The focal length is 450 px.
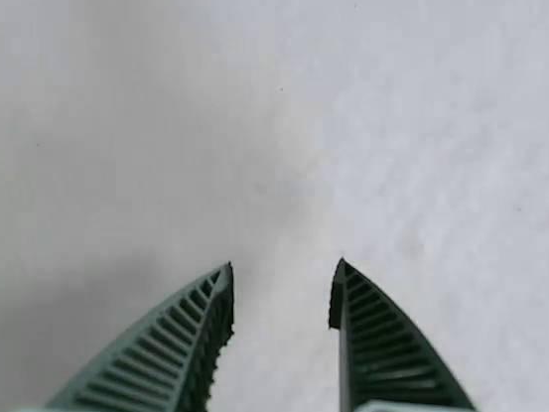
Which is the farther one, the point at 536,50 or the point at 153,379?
the point at 536,50

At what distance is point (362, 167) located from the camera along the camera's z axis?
148mm

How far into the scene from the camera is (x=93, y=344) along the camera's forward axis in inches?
5.95

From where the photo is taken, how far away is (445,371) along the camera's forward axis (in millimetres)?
89

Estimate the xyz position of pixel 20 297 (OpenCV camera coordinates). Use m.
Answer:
(-0.086, 0.031, 0.150)

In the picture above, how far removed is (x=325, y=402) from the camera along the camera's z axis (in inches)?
5.94

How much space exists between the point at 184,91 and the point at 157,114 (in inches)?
0.46

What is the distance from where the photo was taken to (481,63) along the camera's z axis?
0.149 metres

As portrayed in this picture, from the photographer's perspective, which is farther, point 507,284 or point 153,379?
point 507,284

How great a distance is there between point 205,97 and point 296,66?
32 millimetres

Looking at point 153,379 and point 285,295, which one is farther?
point 285,295

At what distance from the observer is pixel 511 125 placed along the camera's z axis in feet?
0.491

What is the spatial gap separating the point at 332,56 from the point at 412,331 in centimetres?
9.0

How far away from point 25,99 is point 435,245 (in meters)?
0.145

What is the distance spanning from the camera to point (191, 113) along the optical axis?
147 mm

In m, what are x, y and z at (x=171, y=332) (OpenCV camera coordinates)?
(-0.023, 0.028, 0.100)

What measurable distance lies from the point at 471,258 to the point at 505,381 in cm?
4.2

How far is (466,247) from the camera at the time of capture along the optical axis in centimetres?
14.9

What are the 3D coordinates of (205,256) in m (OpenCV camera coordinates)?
(-0.023, 0.017, 0.148)

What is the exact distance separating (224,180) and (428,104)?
0.071m

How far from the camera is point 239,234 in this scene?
0.485ft
